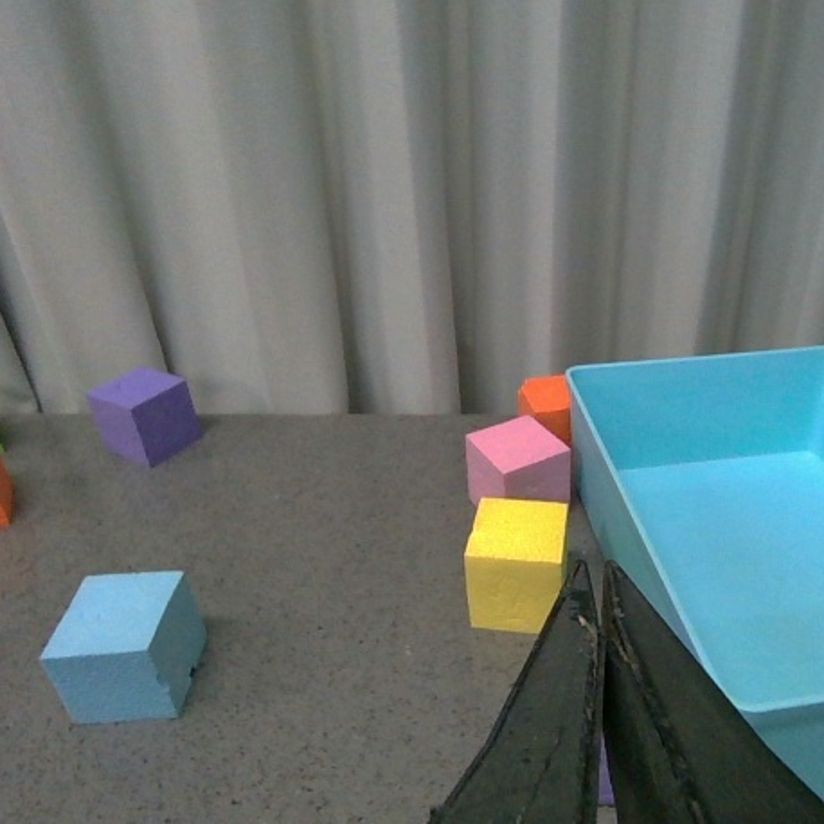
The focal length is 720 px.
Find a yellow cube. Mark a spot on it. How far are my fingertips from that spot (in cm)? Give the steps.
Where the fingertips would meet: at (573, 580), depth ≈ 10.0 cm
Yellow cube: at (513, 553), depth ≈ 41.6 cm
Forward = object depth - fingertip depth = 41.6 - 10.0 = 31.6 cm
Right of the fingertips ≈ -1.0 cm
Down from the fingertips ≈ 5.5 cm
Straight-line distance = √(forward² + right² + down²) = √(31.6² + (-1.0)² + 5.5²) = 32.1 cm
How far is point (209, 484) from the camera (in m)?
0.60
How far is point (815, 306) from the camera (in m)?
0.65
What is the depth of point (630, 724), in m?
0.08
